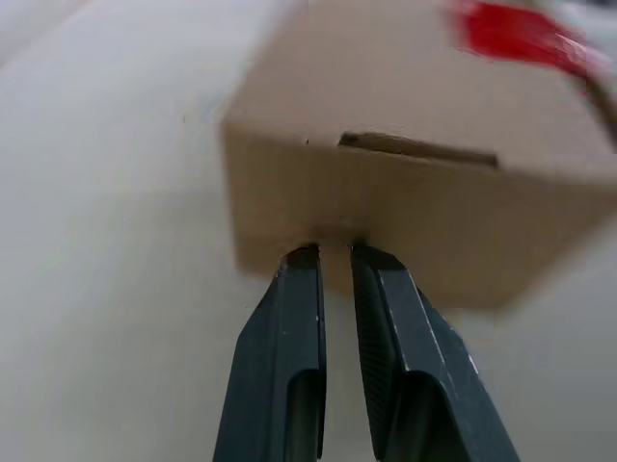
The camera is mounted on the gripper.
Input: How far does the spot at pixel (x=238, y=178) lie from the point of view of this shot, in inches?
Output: 3.4
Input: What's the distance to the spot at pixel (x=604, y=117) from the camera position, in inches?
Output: 3.7
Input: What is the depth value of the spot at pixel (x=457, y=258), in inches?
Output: 3.8
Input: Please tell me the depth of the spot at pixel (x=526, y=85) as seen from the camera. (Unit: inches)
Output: 4.0
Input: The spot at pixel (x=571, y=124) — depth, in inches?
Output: 3.5
